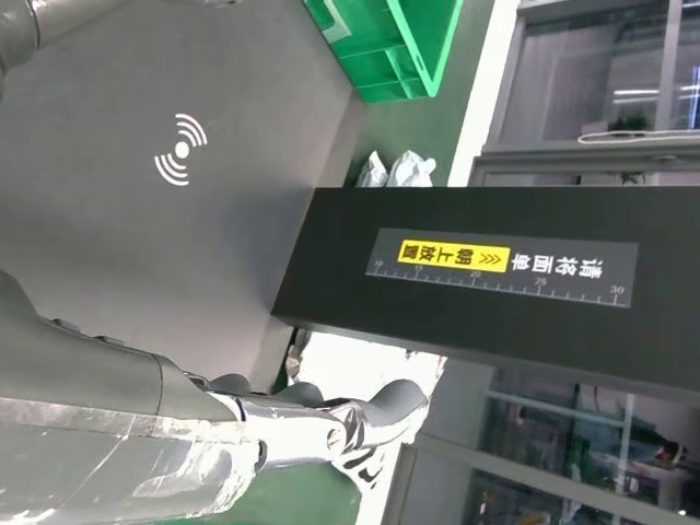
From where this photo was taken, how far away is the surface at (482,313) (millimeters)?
378 millimeters
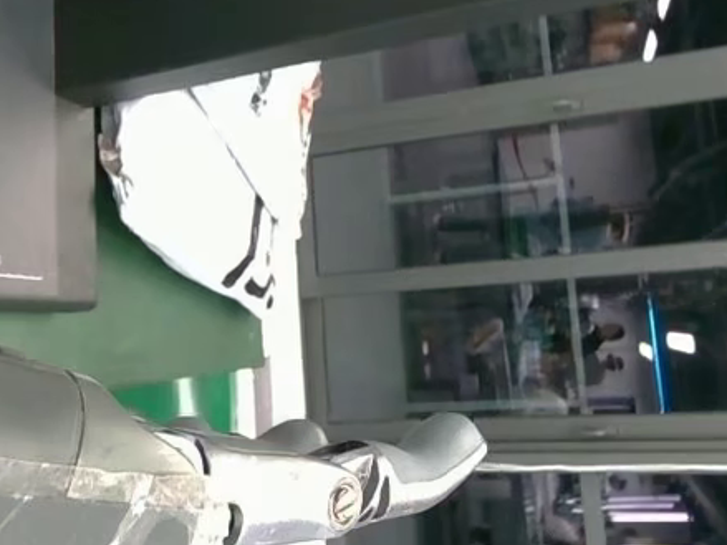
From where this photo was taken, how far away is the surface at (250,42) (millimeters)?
444 millimeters
